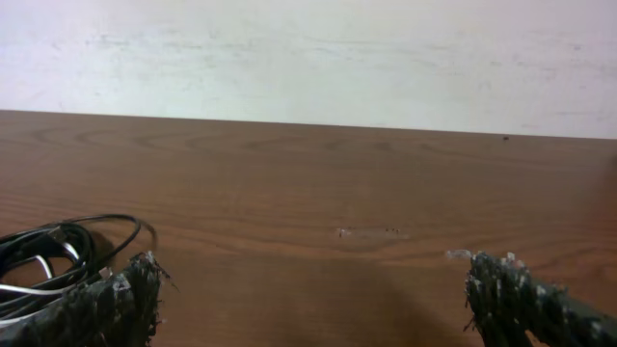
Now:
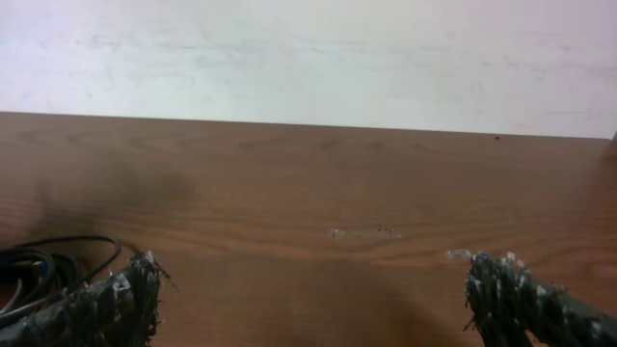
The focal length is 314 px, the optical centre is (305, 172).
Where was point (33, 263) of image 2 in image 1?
moved
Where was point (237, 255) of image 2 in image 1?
[244, 254]
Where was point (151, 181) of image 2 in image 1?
[159, 180]
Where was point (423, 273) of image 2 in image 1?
[430, 273]
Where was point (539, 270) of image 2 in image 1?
[547, 272]
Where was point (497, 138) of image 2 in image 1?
[506, 138]
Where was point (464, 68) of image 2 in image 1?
[471, 68]
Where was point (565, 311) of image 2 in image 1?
on the gripper
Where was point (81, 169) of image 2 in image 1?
[90, 167]
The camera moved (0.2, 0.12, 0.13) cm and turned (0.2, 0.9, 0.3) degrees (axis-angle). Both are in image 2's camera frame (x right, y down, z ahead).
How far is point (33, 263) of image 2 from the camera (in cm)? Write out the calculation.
In image 1: it moved, so can't triangulate
Depth ≈ 29.4 cm
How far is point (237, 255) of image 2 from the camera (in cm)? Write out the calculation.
In image 1: (244, 254)
Lens distortion: small
With the camera's turn undone = (244, 254) rotated by (-0.2, -0.9, -0.3) degrees = (239, 256)
Parallax in x = 239 − 237 = 2 px, too small to triangulate
Depth ≈ 32.4 cm
